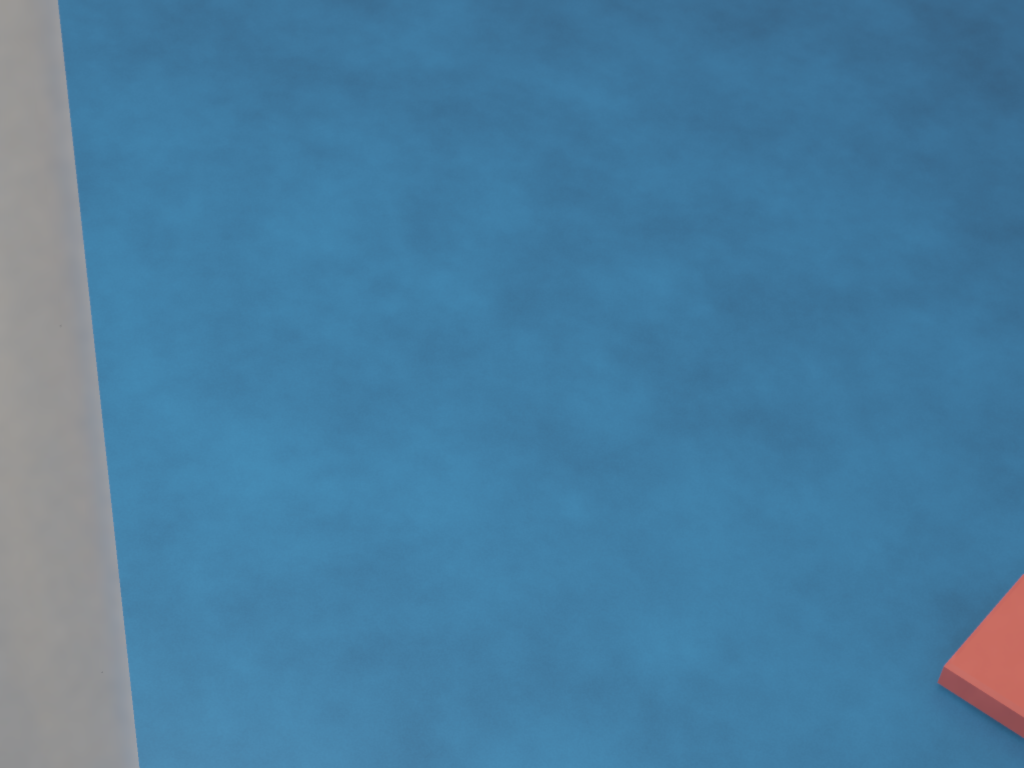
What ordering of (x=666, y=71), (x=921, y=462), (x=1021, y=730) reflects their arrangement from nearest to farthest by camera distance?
(x=1021, y=730)
(x=921, y=462)
(x=666, y=71)

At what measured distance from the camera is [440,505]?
3.330ft

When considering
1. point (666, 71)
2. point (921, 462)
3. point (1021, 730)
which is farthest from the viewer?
point (666, 71)

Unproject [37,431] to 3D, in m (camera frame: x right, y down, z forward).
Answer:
(-0.100, 0.010, 0.485)

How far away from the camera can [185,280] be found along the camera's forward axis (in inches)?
43.27

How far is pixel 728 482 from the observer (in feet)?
3.43

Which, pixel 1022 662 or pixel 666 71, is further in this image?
pixel 666 71

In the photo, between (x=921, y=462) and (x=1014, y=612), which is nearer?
(x=1014, y=612)

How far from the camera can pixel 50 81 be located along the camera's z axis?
44.2cm

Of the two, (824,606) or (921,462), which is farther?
(921,462)

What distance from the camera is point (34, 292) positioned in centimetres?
46.2

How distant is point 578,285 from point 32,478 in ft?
2.15

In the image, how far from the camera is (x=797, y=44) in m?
1.30

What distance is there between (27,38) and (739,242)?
2.528 ft

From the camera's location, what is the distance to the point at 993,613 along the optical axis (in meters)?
0.99

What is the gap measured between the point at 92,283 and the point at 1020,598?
1.481 feet

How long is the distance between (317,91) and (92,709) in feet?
2.29

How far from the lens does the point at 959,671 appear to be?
3.160 feet

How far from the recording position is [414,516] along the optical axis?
1009mm

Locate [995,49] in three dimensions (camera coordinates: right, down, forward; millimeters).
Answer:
(276, -191, 1315)

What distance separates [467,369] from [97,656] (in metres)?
0.54

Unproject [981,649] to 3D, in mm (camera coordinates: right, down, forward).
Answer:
(198, 112, 972)

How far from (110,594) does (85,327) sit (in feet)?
0.28
